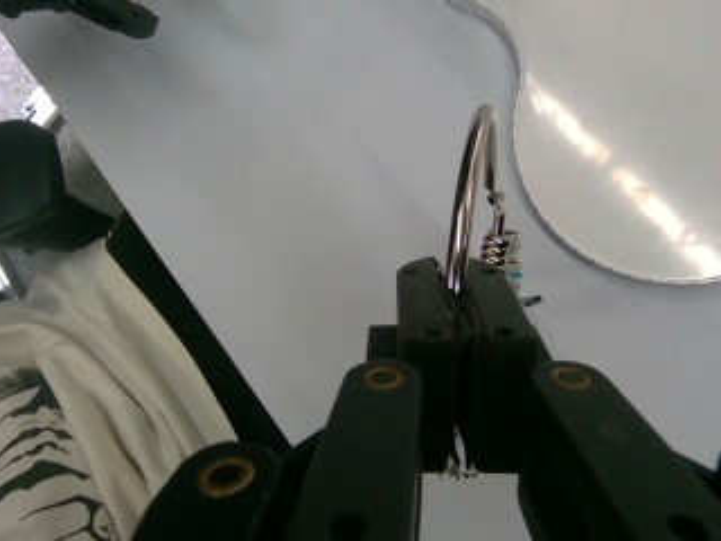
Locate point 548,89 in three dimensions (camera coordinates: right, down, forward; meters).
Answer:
(0.106, -0.102, 0.265)

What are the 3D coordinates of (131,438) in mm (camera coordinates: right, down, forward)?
(-178, 132, 399)

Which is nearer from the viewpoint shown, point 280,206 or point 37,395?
point 280,206

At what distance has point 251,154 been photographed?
1.120 feet

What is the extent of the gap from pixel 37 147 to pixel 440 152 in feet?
1.17

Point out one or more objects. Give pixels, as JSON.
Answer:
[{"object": "ring", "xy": [469, 192]}]

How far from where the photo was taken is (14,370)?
0.43 m

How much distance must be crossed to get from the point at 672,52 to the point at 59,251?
59.9cm

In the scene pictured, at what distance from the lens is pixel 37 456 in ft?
1.26

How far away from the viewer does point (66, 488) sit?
1.236 feet

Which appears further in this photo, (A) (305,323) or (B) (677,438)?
(A) (305,323)

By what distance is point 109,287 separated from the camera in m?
0.46

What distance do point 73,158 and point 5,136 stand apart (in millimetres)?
993

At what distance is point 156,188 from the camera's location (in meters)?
0.37

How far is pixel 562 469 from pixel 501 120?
0.26m

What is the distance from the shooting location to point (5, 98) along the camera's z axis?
1431mm

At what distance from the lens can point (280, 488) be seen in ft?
0.19

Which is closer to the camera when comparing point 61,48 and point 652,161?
point 652,161
